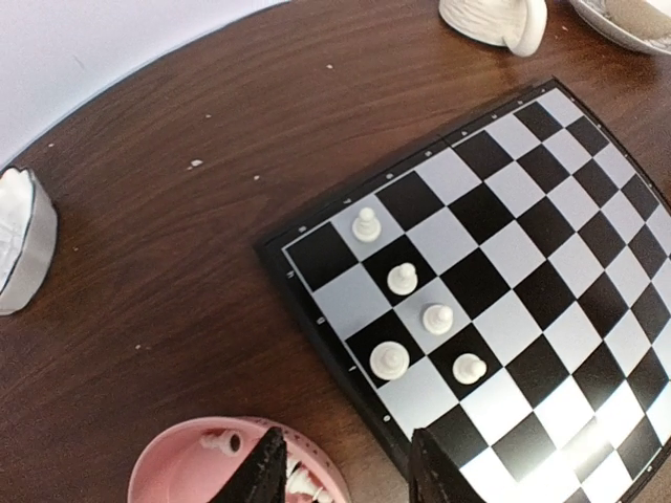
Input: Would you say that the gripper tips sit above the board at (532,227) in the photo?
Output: No.
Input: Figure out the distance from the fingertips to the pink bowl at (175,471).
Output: ~14.6 cm.
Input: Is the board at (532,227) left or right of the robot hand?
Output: Right.
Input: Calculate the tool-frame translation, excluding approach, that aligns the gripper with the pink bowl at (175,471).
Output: Left 10.3 cm, then down 9.7 cm.
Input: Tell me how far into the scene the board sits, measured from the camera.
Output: ~19.9 cm.
